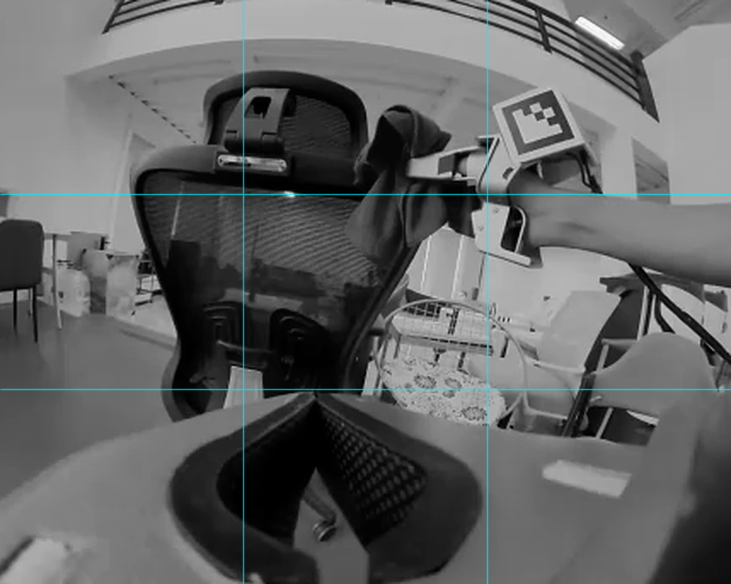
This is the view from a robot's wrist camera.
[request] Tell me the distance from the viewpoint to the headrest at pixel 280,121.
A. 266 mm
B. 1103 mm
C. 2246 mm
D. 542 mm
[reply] A
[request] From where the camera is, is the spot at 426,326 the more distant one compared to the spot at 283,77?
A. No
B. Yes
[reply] B
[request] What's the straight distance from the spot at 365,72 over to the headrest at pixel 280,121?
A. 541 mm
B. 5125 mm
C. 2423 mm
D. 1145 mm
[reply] C
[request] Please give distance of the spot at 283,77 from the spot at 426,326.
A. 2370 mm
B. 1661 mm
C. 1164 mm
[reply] B
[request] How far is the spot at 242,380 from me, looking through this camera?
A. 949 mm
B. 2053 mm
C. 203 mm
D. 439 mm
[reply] D
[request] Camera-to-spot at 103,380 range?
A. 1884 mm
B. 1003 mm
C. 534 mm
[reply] B
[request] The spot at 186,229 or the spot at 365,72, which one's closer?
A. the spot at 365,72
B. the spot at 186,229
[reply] B
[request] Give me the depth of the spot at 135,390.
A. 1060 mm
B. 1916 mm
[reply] A
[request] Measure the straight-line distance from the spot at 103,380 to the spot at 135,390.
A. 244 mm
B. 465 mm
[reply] A
